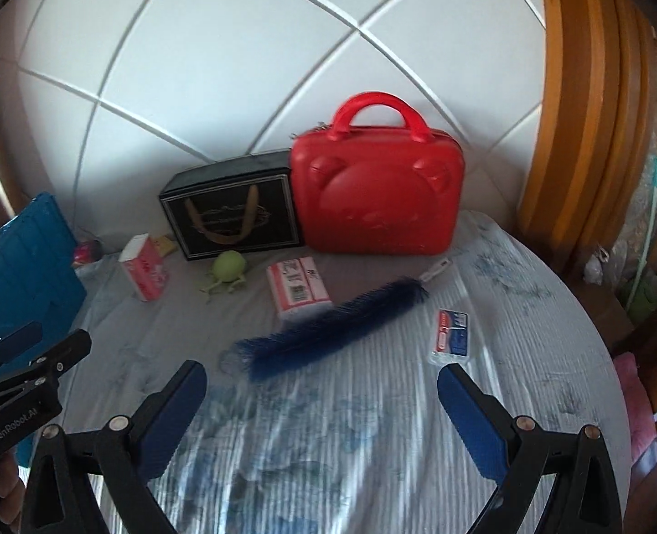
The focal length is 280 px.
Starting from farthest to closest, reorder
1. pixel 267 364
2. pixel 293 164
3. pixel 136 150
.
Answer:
pixel 136 150 > pixel 293 164 > pixel 267 364

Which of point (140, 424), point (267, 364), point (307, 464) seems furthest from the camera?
point (267, 364)

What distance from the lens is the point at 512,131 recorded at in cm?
53.8

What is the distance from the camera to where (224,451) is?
29.2cm

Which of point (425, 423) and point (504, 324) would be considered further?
point (504, 324)

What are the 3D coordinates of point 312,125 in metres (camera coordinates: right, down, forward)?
(-0.031, -0.300, 0.540)

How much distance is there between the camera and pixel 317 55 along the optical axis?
43.8cm

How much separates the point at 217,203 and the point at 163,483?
0.49 m

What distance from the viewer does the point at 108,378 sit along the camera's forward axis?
1.204 feet

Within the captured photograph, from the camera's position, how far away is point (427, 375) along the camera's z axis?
35.7 centimetres

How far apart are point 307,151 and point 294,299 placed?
0.23 m

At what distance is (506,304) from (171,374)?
592 mm

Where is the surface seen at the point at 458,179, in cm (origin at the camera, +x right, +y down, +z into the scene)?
(21.3, -14.5, 41.0)

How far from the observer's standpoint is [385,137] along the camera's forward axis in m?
0.41

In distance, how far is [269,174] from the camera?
48.2cm

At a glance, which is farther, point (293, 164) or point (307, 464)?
point (293, 164)

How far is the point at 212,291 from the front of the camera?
515 millimetres

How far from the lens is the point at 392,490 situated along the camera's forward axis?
0.25 meters

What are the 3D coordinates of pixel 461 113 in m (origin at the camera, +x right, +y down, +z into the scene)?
(0.306, -0.356, 0.522)

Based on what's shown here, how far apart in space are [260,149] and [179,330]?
0.41 m

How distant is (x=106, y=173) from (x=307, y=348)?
67.3 cm

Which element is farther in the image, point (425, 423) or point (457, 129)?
point (457, 129)

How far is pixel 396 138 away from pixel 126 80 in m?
0.59
